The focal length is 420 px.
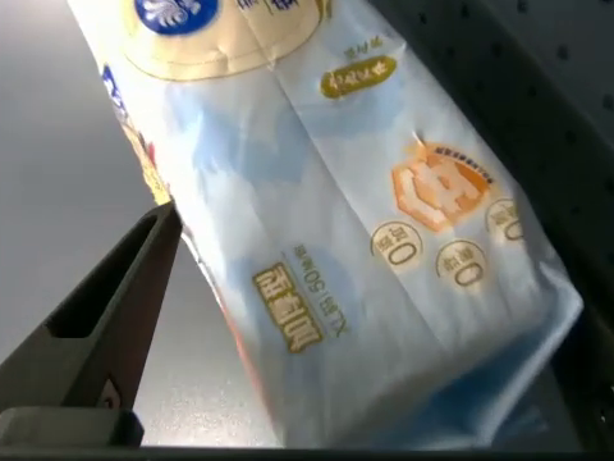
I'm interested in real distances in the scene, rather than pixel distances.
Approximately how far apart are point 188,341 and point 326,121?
12.7 centimetres

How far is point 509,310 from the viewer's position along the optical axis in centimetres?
8.2

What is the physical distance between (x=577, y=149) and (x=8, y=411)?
19.4cm

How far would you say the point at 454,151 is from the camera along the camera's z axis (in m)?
0.096

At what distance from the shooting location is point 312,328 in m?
0.084

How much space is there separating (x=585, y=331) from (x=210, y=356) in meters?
0.142

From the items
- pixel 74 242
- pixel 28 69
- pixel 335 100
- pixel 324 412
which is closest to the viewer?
pixel 324 412

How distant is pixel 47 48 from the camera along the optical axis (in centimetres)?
24.0

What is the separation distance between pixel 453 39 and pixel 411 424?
0.630ft

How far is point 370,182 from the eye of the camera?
3.70 inches

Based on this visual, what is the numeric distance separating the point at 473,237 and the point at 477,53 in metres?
0.145

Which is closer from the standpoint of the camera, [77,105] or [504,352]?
[504,352]

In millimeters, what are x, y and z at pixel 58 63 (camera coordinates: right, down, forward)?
(-138, -93, 237)

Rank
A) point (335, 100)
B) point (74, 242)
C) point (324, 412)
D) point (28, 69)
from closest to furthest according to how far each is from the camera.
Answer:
point (324, 412) → point (335, 100) → point (74, 242) → point (28, 69)

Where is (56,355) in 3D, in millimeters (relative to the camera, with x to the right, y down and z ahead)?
(-44, 22, 74)

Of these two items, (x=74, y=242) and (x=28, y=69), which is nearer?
(x=74, y=242)

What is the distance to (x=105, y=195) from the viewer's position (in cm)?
20.9

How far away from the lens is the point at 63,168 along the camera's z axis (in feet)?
0.704

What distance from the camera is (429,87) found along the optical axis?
104mm

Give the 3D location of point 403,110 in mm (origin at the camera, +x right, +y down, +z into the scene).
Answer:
(23, -28, 100)

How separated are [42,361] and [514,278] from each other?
0.292 feet

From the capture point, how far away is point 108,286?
93 millimetres

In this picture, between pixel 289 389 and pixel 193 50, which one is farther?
pixel 193 50
